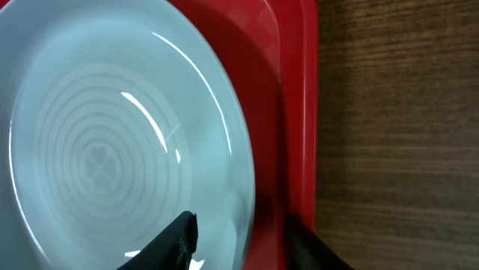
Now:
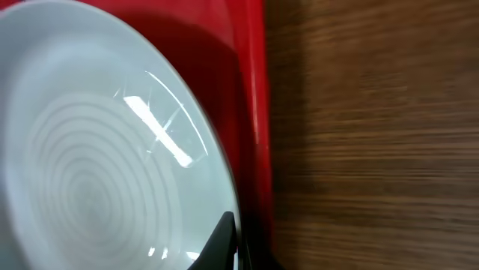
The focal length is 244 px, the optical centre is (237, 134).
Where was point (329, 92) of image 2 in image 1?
[380, 105]
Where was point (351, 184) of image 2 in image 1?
[394, 196]
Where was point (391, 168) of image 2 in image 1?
[437, 184]
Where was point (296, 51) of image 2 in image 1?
[349, 63]
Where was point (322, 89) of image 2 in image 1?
[372, 102]
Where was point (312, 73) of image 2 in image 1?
[364, 86]
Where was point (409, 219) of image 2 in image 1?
[451, 236]
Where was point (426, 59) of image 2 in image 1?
out of view
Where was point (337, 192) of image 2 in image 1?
[378, 203]
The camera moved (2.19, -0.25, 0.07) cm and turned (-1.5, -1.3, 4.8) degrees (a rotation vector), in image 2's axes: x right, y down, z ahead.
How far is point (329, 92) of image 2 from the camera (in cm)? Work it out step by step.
Match in image 1: (380, 105)
Lens distortion: small
With the camera's turn undone = (380, 105) rotated by (1.5, 1.3, -4.8) degrees = (385, 86)
Shift in x = 385 - 329 = 56 px
Pixels from centre = 385 - 237 = 148 px
Depth = (focal length × move right - pixels from centre × move ahead) / shift = (244 × 2.19 - 148 × 0.07) / 56 = (534.36 - 10.36) / 56 = 524 / 56 = 9.4 cm
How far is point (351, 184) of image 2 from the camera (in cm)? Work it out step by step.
Match in image 1: (394, 196)
Lens distortion: small
With the camera's turn undone = (394, 196) rotated by (1.5, 1.3, -4.8) degrees = (405, 176)
Shift in x = 405 - 351 = 54 px
Pixels from centre = 405 - 237 = 168 px
Depth = (focal length × move right - pixels from centre × move ahead) / shift = (244 × 2.19 - 168 × 0.07) / 54 = (534.36 - 11.76) / 54 = 522.6 / 54 = 9.7 cm
